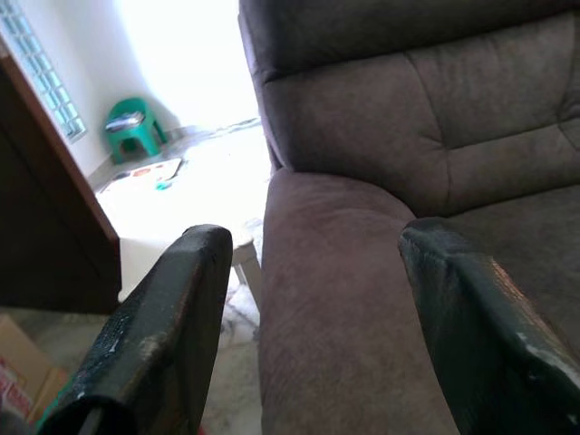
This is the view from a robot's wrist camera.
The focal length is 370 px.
distance from camera to point x=322, y=390?
1) 0.170 m 2) 0.311 m
2
Point x=280, y=322 or point x=392, y=368, farther from camera?
1) point x=392, y=368 2) point x=280, y=322
2
Need depth of point x=439, y=285 from the camera.
1) 0.114 m 2) 0.077 m
2
